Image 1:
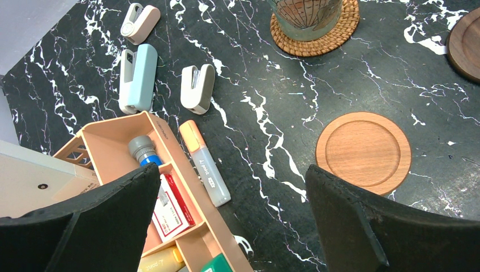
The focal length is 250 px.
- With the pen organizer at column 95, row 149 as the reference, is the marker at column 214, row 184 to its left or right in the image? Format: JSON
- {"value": "right"}
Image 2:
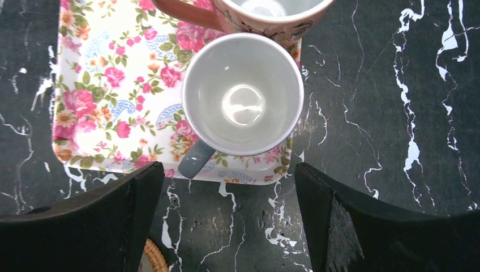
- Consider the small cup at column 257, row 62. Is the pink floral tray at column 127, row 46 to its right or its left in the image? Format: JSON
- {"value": "left"}
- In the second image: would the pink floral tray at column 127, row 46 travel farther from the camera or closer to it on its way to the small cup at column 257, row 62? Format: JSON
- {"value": "closer"}
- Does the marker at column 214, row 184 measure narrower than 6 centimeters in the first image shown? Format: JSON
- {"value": true}
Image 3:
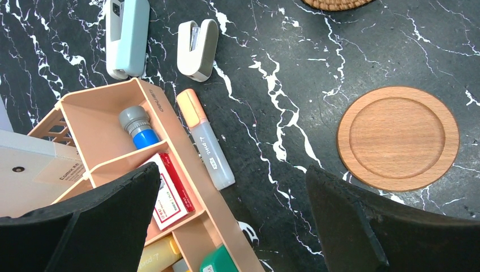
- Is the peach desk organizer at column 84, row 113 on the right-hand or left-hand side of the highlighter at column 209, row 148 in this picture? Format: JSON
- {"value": "left"}
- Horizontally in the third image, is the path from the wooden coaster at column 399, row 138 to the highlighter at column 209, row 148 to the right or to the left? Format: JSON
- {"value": "left"}
